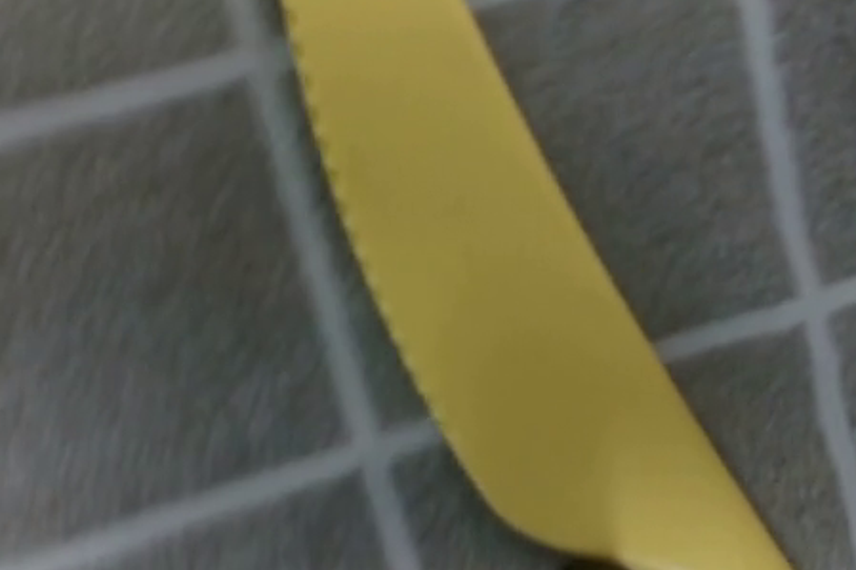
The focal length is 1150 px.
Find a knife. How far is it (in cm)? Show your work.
Position in the image: (513, 315)
Edges: (442, 430), (633, 316)
Size in pixels = √((633 − 442)² + (430 − 316)²) = 222 px
Physical size ≈ 2.2 cm
Depth = focal length × physical size ÷ size in pixels = 1150 × 2.2 ÷ 222 = 11.4 cm
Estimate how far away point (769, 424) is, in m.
0.119
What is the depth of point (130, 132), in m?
0.104
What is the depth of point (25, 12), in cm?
10.1
